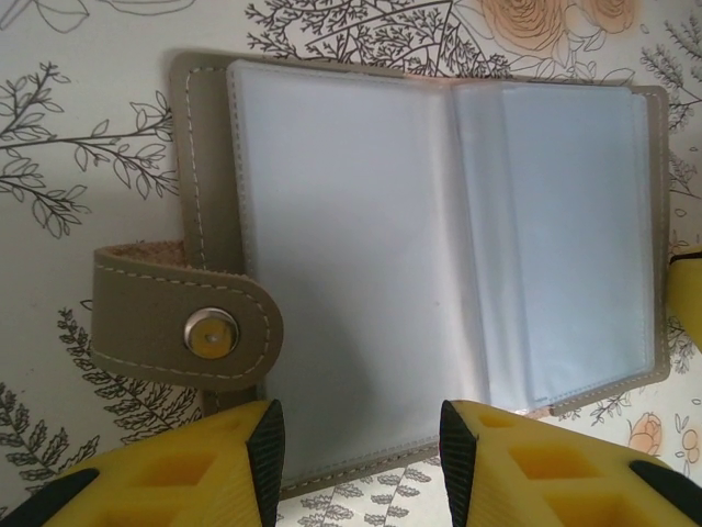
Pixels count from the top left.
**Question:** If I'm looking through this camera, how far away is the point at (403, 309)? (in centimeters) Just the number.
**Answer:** 11.4

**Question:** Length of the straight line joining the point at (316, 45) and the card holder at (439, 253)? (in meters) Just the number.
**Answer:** 0.063

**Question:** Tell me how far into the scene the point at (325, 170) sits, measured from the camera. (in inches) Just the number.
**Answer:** 4.3

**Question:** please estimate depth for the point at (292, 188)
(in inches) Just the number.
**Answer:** 4.2

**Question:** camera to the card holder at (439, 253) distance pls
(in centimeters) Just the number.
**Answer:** 11.9

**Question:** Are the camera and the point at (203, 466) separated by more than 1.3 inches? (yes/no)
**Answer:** Yes.

